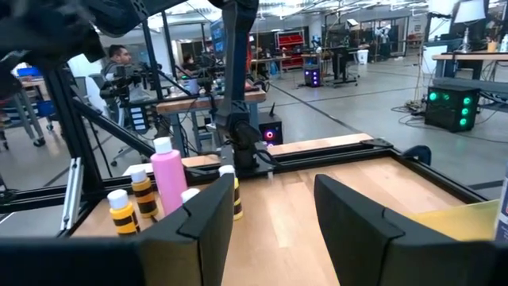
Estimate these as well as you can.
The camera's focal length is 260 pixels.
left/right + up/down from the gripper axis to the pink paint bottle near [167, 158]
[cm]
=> 15.4 cm to the left / 12.3 cm down
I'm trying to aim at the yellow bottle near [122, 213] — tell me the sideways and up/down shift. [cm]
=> 21.7 cm to the left / 19.4 cm down
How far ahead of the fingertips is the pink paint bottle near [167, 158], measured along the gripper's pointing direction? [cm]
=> 29.6 cm
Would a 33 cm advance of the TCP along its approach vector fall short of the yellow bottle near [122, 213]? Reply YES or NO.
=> NO
